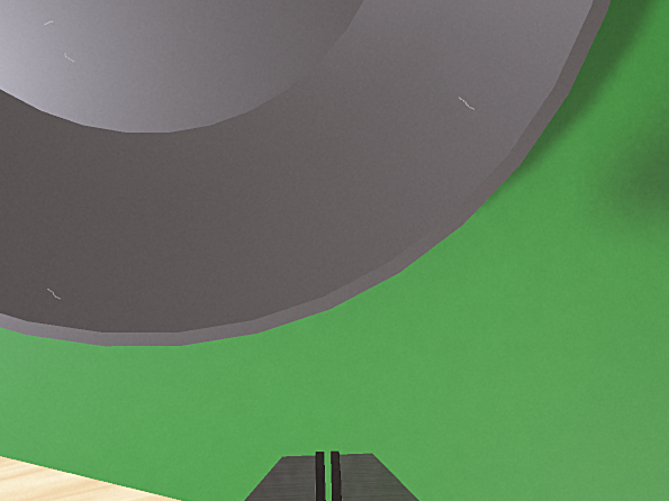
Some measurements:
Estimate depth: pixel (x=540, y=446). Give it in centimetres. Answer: I'd say 20.9 centimetres.
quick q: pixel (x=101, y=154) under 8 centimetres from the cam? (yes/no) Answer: No.
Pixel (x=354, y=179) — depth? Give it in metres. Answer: 0.167 metres.
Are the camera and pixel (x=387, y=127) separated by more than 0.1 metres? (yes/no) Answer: Yes.
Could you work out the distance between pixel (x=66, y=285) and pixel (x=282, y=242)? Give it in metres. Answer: Just about 0.043 metres.
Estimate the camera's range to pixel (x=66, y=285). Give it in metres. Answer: Around 0.169 metres.
